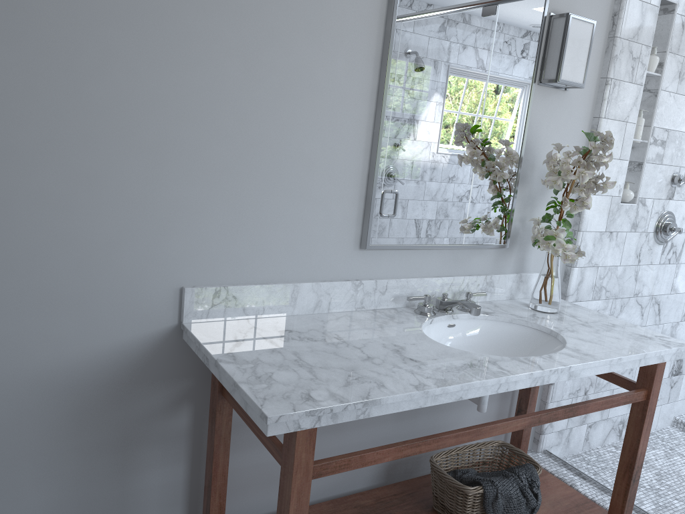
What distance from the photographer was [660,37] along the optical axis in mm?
5627

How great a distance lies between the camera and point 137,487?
183 cm

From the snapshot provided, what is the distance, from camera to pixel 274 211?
1856 millimetres

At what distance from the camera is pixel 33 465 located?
165 cm

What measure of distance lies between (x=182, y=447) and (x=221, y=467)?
141 millimetres

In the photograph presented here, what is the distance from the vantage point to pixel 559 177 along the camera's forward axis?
7.05 feet

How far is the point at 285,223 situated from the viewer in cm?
188

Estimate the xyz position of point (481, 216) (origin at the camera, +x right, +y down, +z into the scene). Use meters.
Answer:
(0.54, -0.16, 2.28)

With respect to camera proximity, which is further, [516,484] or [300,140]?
[516,484]

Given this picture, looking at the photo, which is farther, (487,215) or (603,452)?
(603,452)

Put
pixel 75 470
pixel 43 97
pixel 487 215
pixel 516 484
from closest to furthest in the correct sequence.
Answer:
pixel 43 97 < pixel 75 470 < pixel 516 484 < pixel 487 215

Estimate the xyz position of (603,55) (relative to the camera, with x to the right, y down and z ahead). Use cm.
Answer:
(108, -84, 247)

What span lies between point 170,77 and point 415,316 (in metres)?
1.12

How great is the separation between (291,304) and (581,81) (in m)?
1.43

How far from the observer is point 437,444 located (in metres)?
1.61

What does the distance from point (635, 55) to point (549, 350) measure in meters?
4.64

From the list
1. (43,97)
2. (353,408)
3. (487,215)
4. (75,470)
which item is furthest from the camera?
(487,215)

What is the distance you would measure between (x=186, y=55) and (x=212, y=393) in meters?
0.99

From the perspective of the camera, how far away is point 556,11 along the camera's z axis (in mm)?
2277

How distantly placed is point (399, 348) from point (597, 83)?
153 cm

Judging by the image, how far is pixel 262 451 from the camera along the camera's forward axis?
204 cm

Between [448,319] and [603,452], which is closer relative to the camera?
[448,319]

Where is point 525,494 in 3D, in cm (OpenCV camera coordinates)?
(63, 81, 203)
